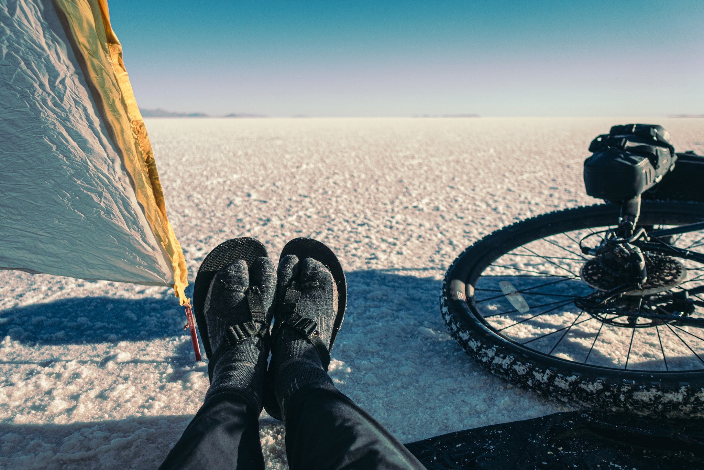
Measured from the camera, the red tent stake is 28.5 in away.
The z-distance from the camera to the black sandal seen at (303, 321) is 26.2 in.
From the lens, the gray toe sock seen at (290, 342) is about 25.4 in away.
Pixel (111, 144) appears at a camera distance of 25.7 in.
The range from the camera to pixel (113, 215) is 27.5 in.
